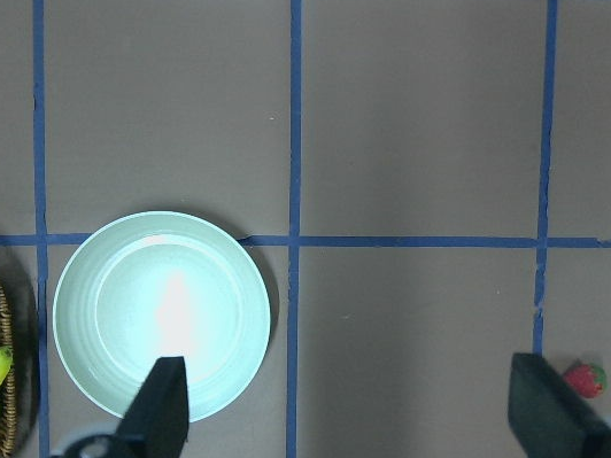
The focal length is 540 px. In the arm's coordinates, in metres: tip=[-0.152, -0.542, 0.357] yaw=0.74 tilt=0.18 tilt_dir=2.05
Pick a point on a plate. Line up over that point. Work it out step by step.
Plate: at (160, 284)
Going straight down, the gripper lands at: (313, 264)
Gap right in the image ≈ -0.145 m
Gap up in the image ≈ -0.016 m
Image right, in the arm's axes = (cos(yaw), sin(yaw)) = (cos(0.74), sin(0.74)) = (0.738, 0.674)
Image up, in the arm's axes = (-sin(yaw), cos(yaw)) = (-0.674, 0.738)
Move = gap right · image right + gap up · image up = -0.145 · (0.738, 0.674) + (-0.016) · (-0.674, 0.738) = (-0.096, -0.110) m
New position = tip + move = (-0.152, -0.542) + (-0.096, -0.110) = (-0.248, -0.652) m
Distance to move = √((-0.096)² + (-0.110)²) = 0.146 m
Lined up to begin with (within 0.02 m)? 0.146 ≥ 0.02, so no
